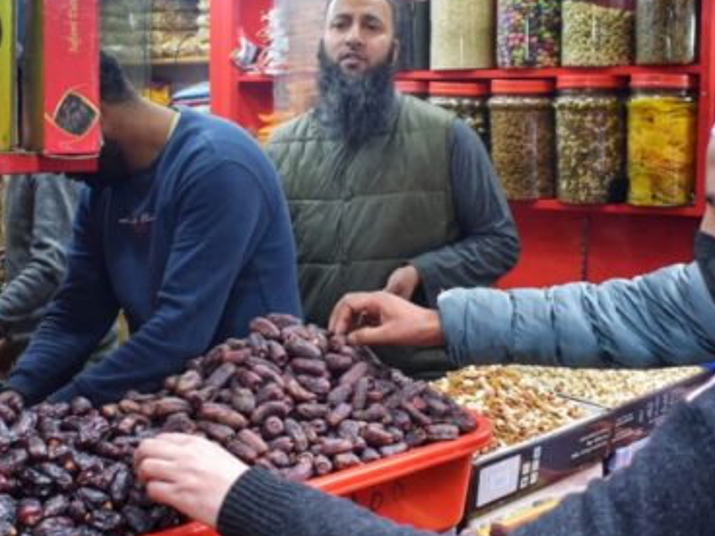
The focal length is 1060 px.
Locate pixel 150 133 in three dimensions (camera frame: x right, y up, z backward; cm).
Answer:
(-46, 30, -237)

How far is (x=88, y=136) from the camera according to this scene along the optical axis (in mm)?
1897

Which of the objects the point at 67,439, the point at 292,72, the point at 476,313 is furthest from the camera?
the point at 292,72

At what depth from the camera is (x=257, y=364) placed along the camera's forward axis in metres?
1.60

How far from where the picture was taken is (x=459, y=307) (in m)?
2.06

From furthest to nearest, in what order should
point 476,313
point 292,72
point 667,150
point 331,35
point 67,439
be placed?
point 292,72 → point 667,150 → point 331,35 → point 476,313 → point 67,439

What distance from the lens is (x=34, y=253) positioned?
11.6 feet

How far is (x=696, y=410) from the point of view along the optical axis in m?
1.01

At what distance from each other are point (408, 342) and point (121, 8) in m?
4.55

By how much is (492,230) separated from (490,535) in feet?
4.32

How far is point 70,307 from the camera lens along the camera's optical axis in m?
2.58

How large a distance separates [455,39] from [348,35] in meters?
1.16

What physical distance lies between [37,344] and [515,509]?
3.97 feet

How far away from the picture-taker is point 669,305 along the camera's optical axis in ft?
7.06

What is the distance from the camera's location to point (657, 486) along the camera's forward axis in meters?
1.00

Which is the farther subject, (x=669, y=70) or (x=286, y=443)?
(x=669, y=70)

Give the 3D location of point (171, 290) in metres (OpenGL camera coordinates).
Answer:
(-0.38, -0.05, -2.17)

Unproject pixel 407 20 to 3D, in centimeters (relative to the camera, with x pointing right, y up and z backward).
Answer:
(21, 104, -443)

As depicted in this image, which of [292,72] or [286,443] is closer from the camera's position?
[286,443]

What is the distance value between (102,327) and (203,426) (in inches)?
48.5

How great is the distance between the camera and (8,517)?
4.08ft

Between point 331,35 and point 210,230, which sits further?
point 331,35

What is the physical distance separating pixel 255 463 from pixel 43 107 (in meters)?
0.83
